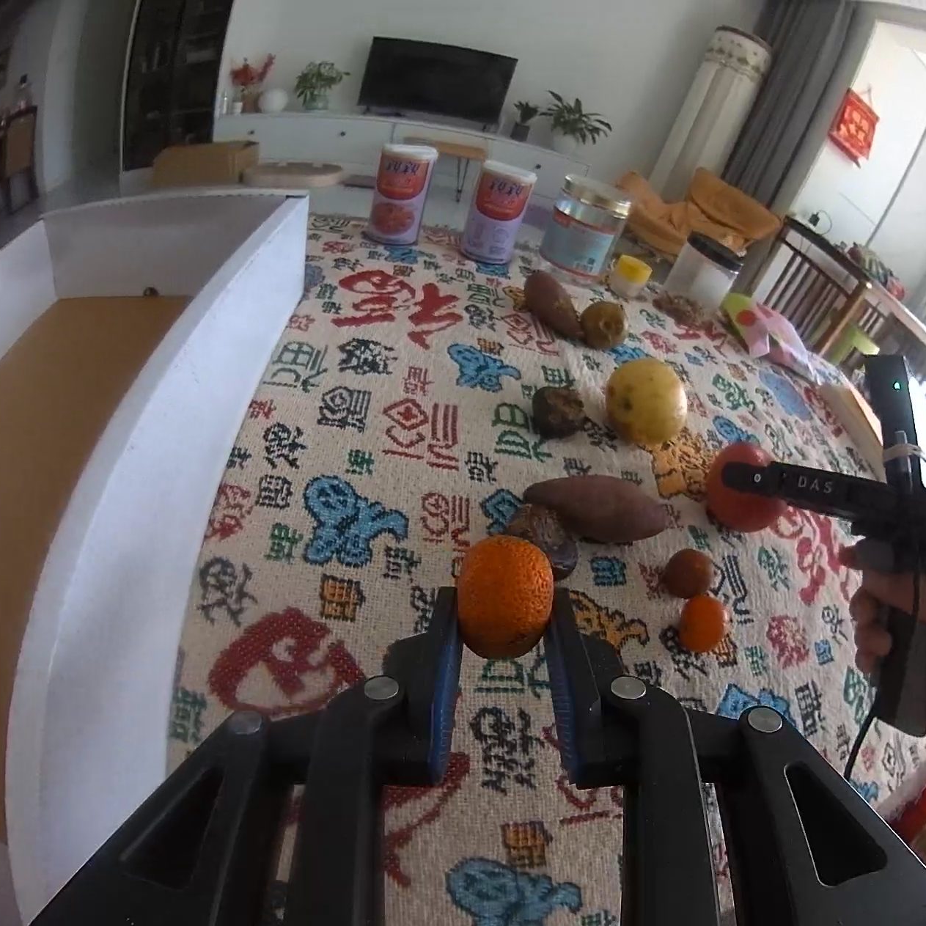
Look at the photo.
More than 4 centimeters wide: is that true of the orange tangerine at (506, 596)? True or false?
false

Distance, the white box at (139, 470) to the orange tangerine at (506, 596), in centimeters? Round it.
About 14 centimeters apart.

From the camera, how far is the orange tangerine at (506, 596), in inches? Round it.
It's 4 inches away.

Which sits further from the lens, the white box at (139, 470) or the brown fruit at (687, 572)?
I'd go with the brown fruit.

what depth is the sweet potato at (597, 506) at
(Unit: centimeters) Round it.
Roughly 26 centimeters.

